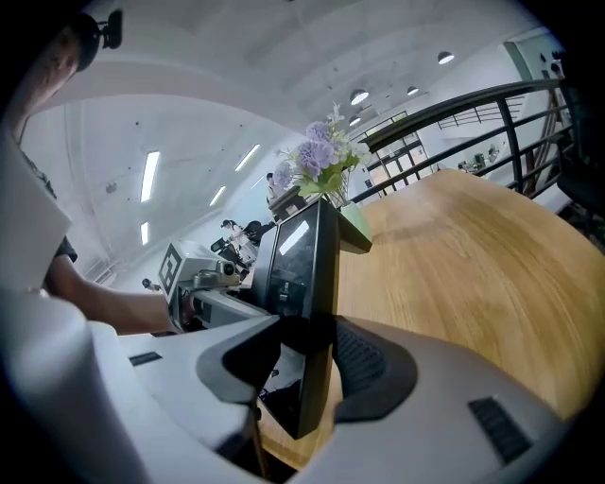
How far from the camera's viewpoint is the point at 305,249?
0.373ft

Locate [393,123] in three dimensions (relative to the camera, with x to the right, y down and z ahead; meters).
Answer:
(0.397, -0.545, 0.461)

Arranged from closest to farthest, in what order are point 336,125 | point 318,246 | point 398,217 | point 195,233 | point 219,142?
point 318,246, point 336,125, point 398,217, point 219,142, point 195,233

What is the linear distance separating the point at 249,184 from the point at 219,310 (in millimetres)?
5677

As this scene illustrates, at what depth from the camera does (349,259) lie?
0.385 metres

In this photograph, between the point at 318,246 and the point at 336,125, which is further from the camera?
the point at 336,125

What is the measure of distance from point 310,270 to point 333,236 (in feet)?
0.106

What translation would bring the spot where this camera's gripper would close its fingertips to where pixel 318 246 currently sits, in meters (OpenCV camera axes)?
(0.017, -0.052, 0.002)

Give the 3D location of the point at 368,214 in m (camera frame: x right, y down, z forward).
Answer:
(0.252, -0.124, 0.536)

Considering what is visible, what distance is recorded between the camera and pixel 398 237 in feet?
1.054

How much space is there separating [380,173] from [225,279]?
6.221m

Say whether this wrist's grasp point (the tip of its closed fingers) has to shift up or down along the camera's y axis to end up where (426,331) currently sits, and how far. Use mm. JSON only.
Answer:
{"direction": "down", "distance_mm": 62}

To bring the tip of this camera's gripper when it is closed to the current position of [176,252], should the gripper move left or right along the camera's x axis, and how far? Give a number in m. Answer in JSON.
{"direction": "left", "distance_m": 0.150}

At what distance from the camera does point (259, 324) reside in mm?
81

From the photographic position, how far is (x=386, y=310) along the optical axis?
20.6cm

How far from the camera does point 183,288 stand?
0.125 meters

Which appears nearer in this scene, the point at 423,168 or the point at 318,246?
the point at 318,246

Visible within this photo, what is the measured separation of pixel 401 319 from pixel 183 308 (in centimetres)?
28.7

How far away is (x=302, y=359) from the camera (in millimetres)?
91

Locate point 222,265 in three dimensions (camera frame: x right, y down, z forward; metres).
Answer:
(-0.117, 0.028, 0.186)

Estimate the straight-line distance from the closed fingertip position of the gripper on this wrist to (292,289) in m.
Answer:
0.018

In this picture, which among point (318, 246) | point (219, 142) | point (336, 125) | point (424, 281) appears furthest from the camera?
point (219, 142)

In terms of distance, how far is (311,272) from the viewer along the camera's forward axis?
0.344 feet

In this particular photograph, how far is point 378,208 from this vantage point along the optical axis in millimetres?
516

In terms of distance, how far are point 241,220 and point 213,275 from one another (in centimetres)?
588.0

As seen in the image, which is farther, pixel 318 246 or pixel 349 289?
pixel 349 289

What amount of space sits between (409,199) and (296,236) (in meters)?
0.497
